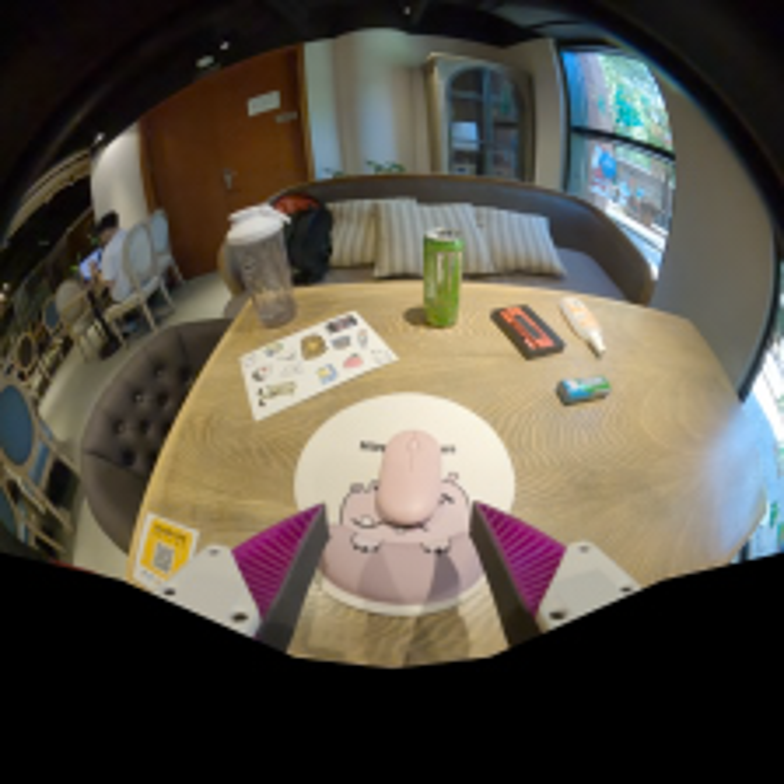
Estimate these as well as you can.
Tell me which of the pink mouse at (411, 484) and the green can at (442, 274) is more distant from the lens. The green can is farther.
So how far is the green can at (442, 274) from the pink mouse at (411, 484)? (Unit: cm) Estimated: 28.7 cm.
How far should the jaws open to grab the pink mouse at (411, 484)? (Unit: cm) Roughly 5.9 cm.
